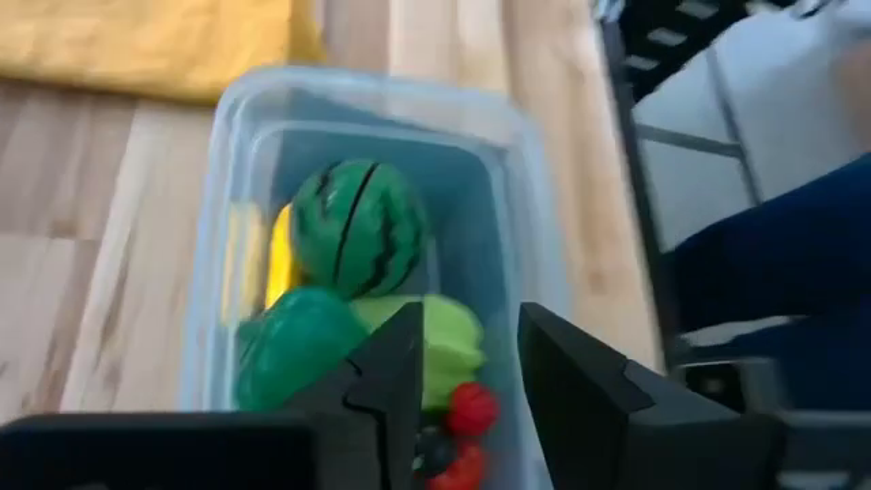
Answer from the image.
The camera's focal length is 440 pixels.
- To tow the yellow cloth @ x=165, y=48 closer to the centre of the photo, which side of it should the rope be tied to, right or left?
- Right
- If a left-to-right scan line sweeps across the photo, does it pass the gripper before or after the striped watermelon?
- After
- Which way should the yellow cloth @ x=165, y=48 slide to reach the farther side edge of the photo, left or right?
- Right
